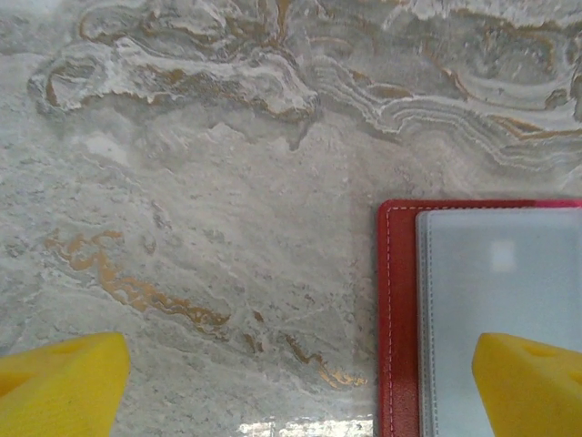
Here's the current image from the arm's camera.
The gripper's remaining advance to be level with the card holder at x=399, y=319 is 3.1cm.
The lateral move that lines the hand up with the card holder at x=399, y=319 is 3.5cm to the right.
